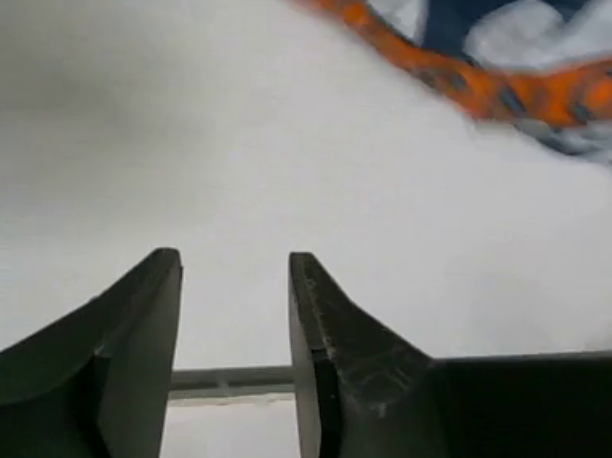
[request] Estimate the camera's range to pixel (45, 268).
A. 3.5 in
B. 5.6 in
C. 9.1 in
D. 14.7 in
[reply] C. 9.1 in
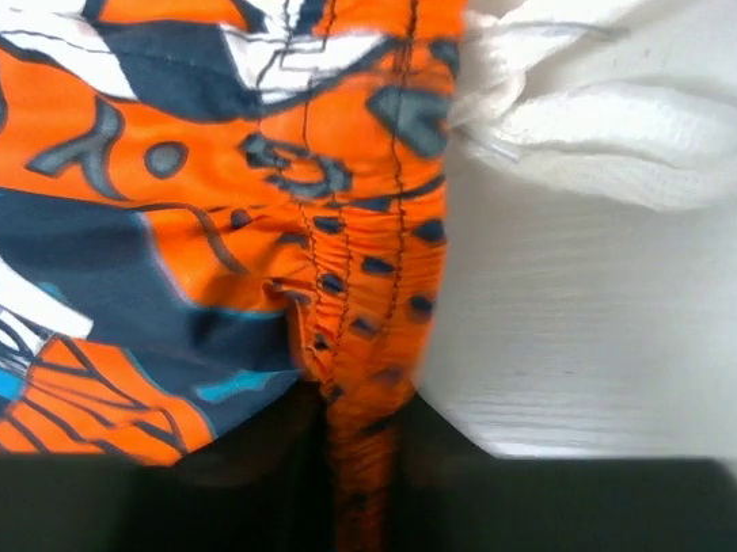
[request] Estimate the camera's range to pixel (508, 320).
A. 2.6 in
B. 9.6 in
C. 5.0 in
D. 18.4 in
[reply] C. 5.0 in
